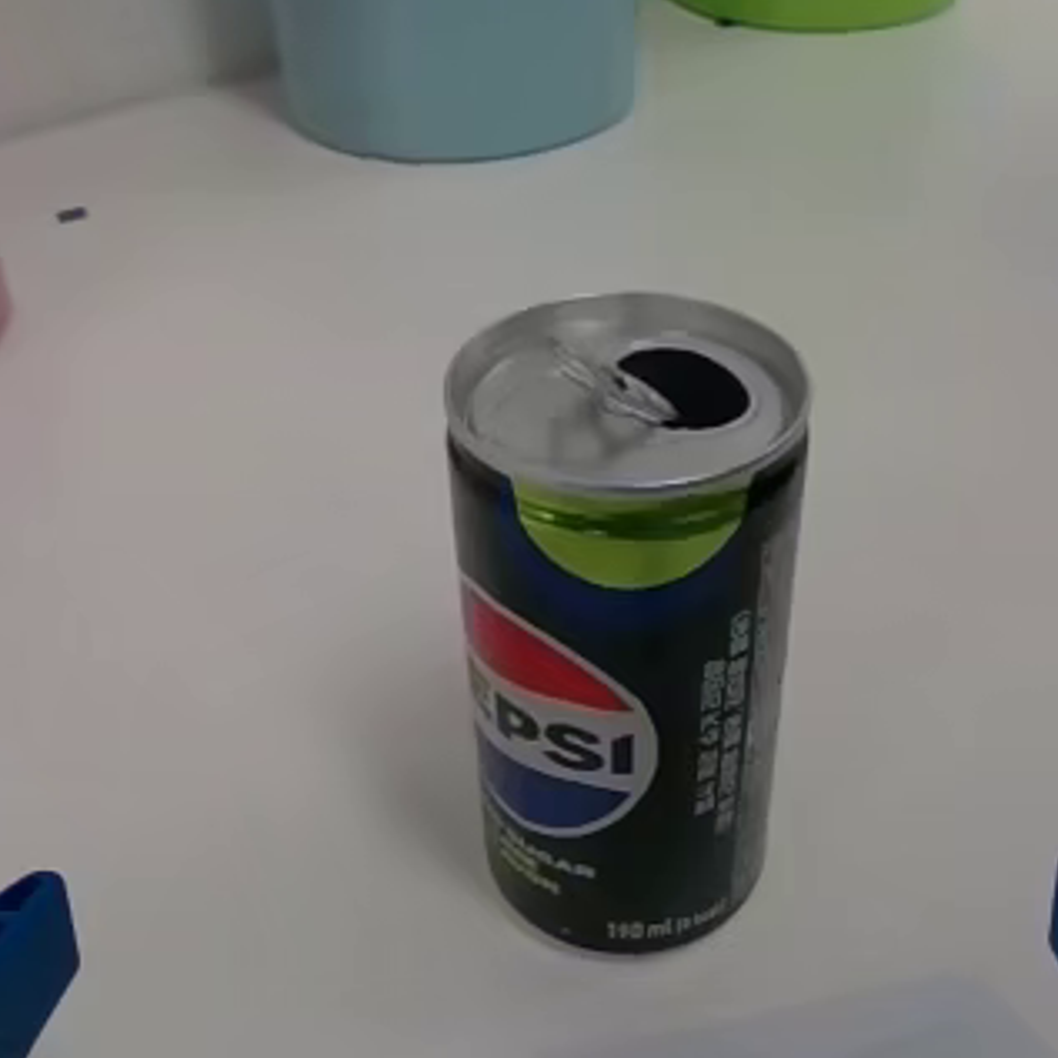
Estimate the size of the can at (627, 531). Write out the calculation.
Physical size ≈ 11.1 cm
Endpoints: (627, 295), (627, 952)
Apparent size = 952 - 295 = 657 px
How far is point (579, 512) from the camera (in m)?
0.17
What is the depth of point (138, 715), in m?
0.28
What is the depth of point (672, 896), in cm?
21.9
